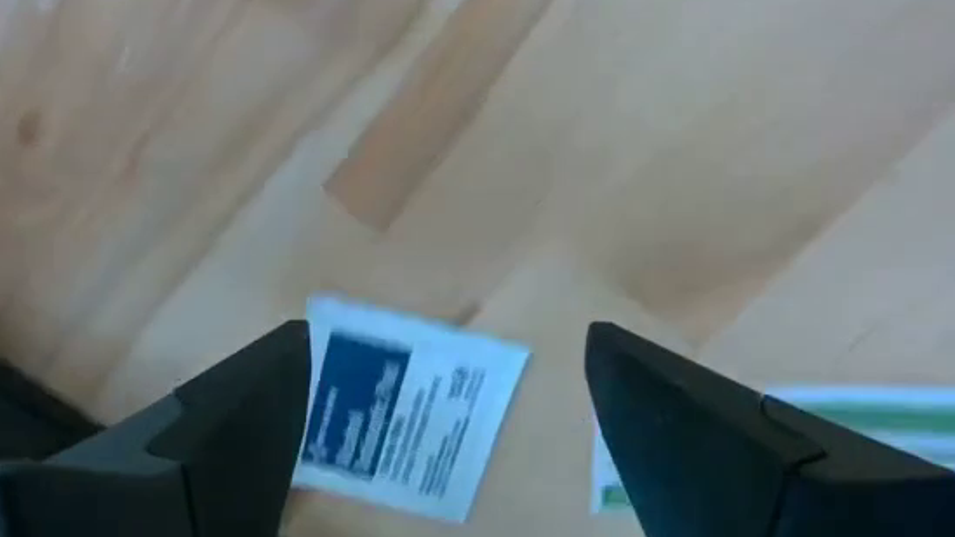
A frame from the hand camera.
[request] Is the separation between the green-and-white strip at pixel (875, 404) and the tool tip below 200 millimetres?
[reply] yes
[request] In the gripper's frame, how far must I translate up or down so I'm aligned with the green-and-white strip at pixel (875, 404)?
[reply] 21 millimetres down
